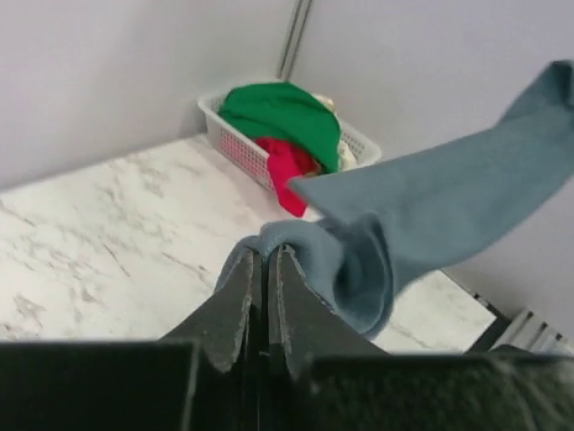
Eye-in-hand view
- Length of the straight line joining the surface at x=245, y=20 and the surface at x=447, y=322? (in mm)
- 708 mm.
- Is the distance from the camera to the surface at x=447, y=322 greater than the distance to the surface at x=312, y=292?
- Yes.
- In the actual world, the surface at x=399, y=343 is how far from the surface at x=431, y=319? (in mm)
- 97 mm.
- I'd like the distance from the camera to the surface at x=245, y=20. (in mm)
- 974 mm.
- Can you tell how far the surface at x=188, y=116 is from the camera? (in mm)
- 1044 mm.
